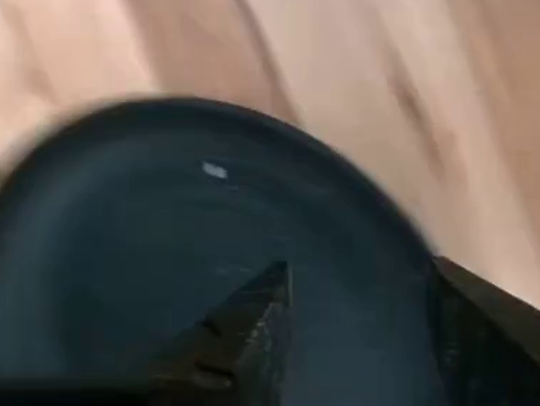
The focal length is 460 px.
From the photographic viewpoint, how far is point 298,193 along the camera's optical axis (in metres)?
0.145

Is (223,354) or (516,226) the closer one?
(223,354)

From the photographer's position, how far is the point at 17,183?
0.592 ft

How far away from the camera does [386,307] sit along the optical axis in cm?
14.4

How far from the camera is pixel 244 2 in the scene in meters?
0.152

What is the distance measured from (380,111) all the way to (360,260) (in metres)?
0.048

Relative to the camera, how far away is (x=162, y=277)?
0.165m

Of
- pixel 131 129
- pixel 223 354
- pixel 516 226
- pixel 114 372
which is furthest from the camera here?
pixel 114 372

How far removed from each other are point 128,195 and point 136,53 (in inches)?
2.01

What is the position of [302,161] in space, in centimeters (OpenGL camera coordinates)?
(1.1, 1.3, -14.3)

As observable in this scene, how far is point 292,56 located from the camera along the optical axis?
0.151 m

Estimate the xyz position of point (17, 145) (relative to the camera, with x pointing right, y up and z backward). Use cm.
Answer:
(-10.1, 2.3, -19.6)

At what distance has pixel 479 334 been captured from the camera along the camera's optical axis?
0.241 feet

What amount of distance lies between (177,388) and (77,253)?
14.6 cm

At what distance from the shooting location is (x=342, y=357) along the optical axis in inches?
5.92

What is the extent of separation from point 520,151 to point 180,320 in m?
0.126

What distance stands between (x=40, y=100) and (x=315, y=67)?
0.364 ft

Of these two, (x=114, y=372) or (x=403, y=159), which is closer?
(x=403, y=159)

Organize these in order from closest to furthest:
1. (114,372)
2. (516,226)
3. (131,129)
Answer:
1. (516,226)
2. (131,129)
3. (114,372)

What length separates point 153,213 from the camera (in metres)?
0.162

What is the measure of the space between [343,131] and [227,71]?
0.148 ft

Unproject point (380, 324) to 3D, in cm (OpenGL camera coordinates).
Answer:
(3.6, -3.9, -14.5)

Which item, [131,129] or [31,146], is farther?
[31,146]
